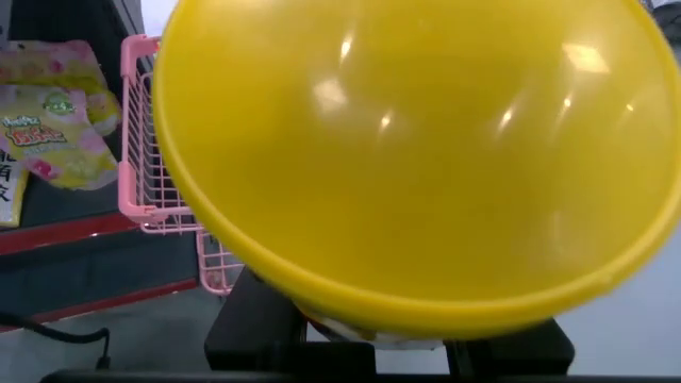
**If you measured straight from point (144, 327) to point (220, 287) with a ruler, what would you get (cm)? No need to be exact. Just the number.**
27

**If you measured straight from point (25, 66) to point (95, 47) with a ruler, what would you get (cm)? No need to be exact. Just the number.**
10

**If you measured straight from point (33, 184) to point (98, 282) with a ruler, what would you get (cm)? No need to be exact. Just the number.**
41

**I'd like the distance from the camera to point (33, 184). Report lengths in cm. No need to be exact. Just the number.**
62

**In this photo, does point (98, 282) lie less than 200 cm from the point the shot was taken from? True or false?**
True.

**Say the depth of point (144, 327). Report lengths in cm. No need to be exact. Just the number.**
102

**Camera-wise, point (216, 289) or point (95, 47), which is closer?**
point (95, 47)

**Please report the distance between the lens and point (25, 66). Report lengths in cm. No need to be exact. Just the number.**
53

